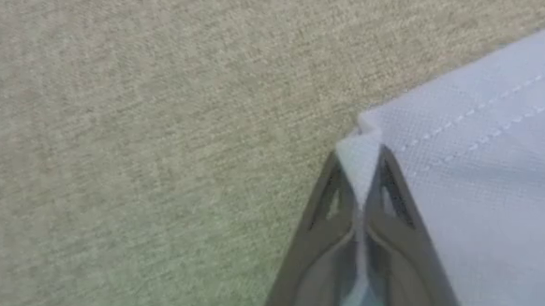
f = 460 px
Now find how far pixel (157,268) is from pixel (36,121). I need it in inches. 1.8 inches
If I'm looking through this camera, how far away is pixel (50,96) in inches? 4.6 inches
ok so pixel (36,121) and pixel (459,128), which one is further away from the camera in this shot pixel (36,121)
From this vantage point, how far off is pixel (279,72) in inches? 4.1 inches
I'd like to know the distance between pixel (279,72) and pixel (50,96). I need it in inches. 2.2 inches
